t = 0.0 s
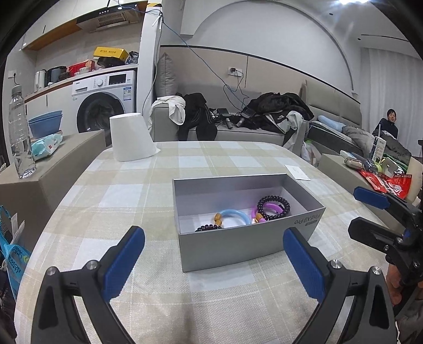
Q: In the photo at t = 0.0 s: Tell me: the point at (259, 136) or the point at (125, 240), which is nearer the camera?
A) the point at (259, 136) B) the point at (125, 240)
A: B
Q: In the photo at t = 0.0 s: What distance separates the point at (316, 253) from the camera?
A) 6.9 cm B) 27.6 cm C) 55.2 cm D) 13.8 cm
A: A
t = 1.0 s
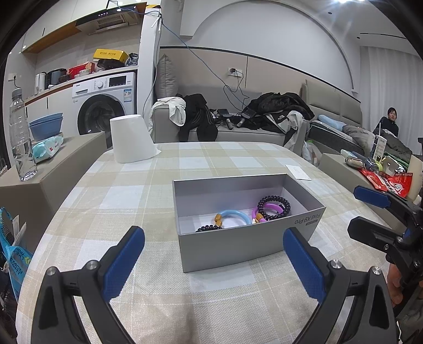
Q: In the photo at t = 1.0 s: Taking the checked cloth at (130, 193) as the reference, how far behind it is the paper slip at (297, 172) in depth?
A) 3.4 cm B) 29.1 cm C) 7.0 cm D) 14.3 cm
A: D
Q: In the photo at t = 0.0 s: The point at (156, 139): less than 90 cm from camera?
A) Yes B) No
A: B
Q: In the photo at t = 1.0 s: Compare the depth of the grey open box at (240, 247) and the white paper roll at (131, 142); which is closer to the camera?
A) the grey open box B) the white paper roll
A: A
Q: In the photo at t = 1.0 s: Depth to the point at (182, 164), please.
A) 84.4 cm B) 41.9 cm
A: B
